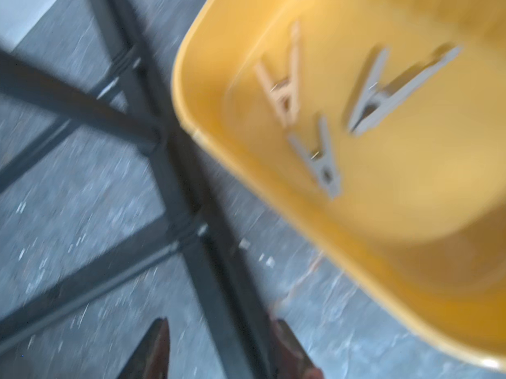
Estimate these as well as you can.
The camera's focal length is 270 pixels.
How should the TCP move, along its own three axes, to reach the bin near (459, 192)?
a. left 14.8cm, up 0.2cm, forward 8.8cm b. right 14.8cm, up 0.2cm, forward 8.8cm
Answer: b
